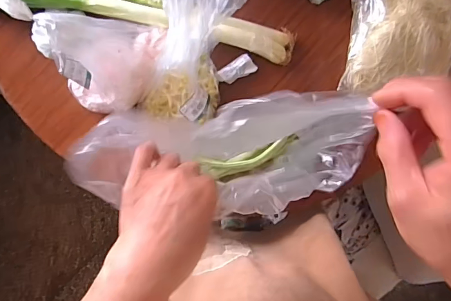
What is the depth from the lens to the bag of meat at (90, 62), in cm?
56.8
